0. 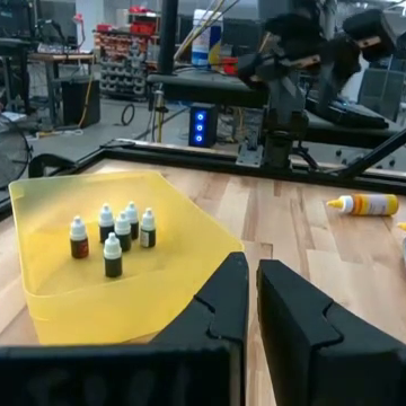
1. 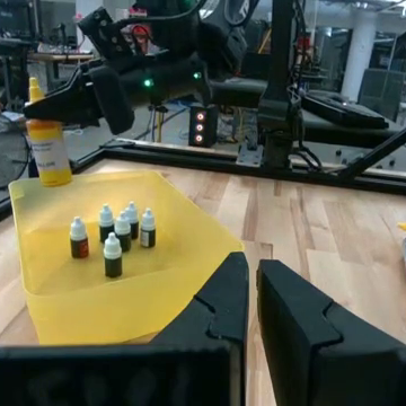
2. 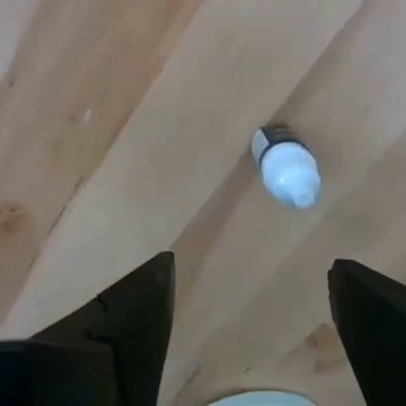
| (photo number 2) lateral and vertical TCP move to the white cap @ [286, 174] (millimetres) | 9 to the right and 27 up |
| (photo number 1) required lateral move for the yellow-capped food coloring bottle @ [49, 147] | left |
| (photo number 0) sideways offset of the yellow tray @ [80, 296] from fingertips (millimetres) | 126 to the left |
